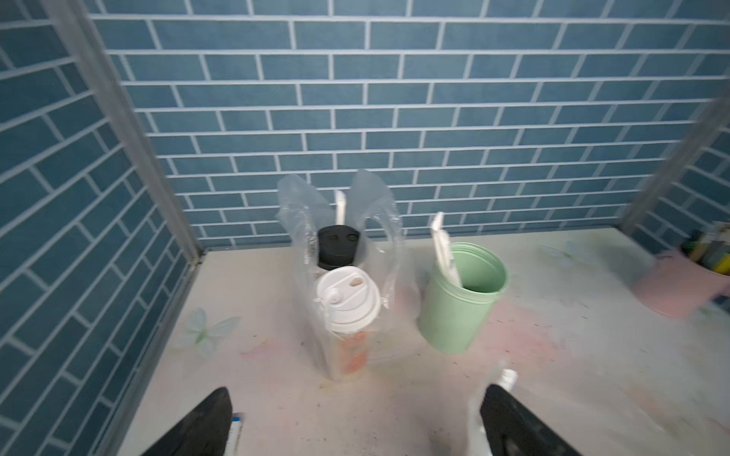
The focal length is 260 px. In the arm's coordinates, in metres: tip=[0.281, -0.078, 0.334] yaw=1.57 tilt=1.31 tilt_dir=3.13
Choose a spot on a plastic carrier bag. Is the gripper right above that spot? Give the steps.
Plastic carrier bag: pixel (399, 338)
Going straight down, the gripper lands: below the image
Gap right in the image ≈ 0.089 m
Gap up in the image ≈ 0.207 m
Image right, in the arm's axes = (cos(yaw), sin(yaw)) = (cos(1.57), sin(1.57)) = (0.001, 1.000)
Image up, in the arm's axes = (-sin(yaw), cos(yaw)) = (-1.000, 0.001)
Move = gap right × image right + gap up × image up = 0.089 × (0.001, 1.000) + 0.207 × (-1.000, 0.001) = (-0.207, 0.089) m
Goal = tip + move = (0.281, -0.078) + (-0.207, 0.089) = (0.074, 0.011) m
Length of the move = √((-0.207)² + 0.089²) = 0.225 m
Lined up (within 0.02 m)? 0.225 ≥ 0.02, so no
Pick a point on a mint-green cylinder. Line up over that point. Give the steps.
Mint-green cylinder: pixel (454, 309)
Going straight down, the gripper lands: below the image
Gap right in the image ≈ 0.157 m
Gap up in the image ≈ 0.193 m
Image right, in the arm's axes = (cos(yaw), sin(yaw)) = (cos(1.57), sin(1.57)) = (0.001, 1.000)
Image up, in the arm's axes = (-sin(yaw), cos(yaw)) = (-1.000, 0.001)
Move = gap right × image right + gap up × image up = 0.157 × (0.001, 1.000) + 0.193 × (-1.000, 0.001) = (-0.193, 0.157) m
Goal = tip + move = (0.281, -0.078) + (-0.193, 0.157) = (0.088, 0.079) m
Length of the move = √((-0.193)² + 0.157²) = 0.249 m
Lined up before moving (within 0.02 m)? 0.249 ≥ 0.02, so no
